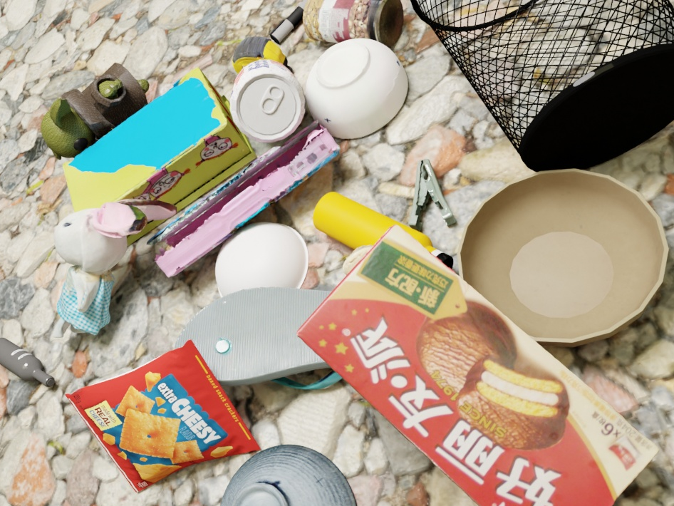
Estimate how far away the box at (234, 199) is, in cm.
71.3
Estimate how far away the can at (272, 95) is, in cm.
71.6
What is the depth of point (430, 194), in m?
0.63
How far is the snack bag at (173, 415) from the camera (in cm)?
62.5
